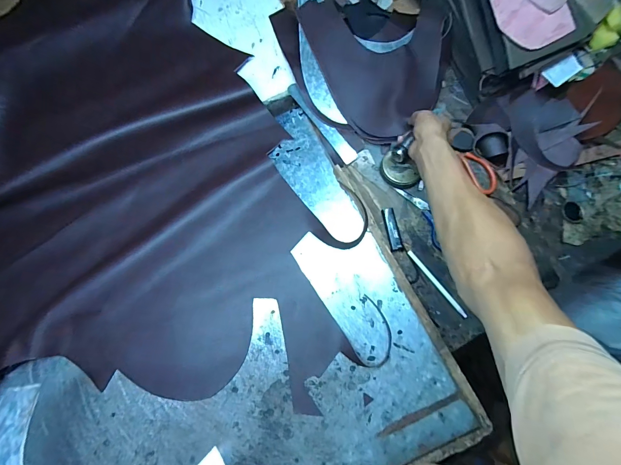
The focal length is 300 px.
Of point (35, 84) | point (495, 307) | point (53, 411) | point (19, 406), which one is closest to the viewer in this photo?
point (495, 307)

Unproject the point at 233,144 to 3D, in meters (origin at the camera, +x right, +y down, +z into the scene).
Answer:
(-0.153, -0.176, 0.591)

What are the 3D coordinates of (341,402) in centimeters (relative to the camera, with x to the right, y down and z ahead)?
(4.8, 26.6, 46.5)

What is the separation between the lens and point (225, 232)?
21.22 inches

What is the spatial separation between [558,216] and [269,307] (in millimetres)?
570

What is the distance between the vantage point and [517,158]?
588 millimetres

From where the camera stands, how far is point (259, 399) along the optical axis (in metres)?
0.47

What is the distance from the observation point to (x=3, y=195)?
495mm

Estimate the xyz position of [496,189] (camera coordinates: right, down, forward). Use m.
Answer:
(0.351, -0.081, 0.562)

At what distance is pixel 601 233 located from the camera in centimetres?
55.3

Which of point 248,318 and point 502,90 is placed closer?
point 248,318

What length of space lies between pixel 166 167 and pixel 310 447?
21.35 inches

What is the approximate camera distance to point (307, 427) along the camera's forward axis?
1.513ft

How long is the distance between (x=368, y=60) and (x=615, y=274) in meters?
0.91

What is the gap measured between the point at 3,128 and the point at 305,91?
1.876 ft

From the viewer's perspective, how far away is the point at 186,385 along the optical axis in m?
0.49

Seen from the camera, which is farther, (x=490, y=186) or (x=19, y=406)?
(x=490, y=186)

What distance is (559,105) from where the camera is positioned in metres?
0.58

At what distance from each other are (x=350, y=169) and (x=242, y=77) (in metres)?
0.28

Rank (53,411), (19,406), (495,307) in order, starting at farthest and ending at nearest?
(53,411)
(19,406)
(495,307)

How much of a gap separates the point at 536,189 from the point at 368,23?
1.562ft

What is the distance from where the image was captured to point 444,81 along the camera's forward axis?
0.66 meters
